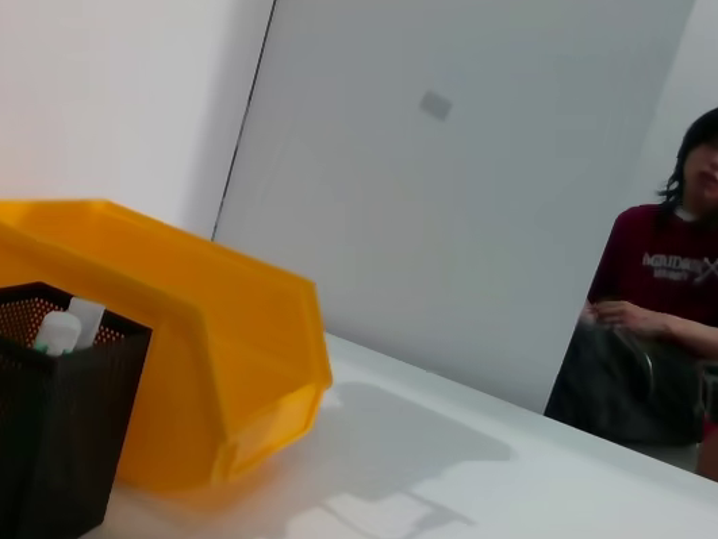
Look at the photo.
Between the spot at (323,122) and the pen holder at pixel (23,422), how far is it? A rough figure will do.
56 centimetres
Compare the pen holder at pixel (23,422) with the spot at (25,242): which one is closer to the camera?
the pen holder at pixel (23,422)
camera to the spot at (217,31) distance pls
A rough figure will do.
74 centimetres
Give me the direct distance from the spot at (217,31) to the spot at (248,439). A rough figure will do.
43 centimetres
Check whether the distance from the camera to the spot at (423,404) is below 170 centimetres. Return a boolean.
true
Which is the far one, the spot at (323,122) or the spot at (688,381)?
the spot at (688,381)
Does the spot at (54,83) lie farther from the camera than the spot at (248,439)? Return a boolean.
true
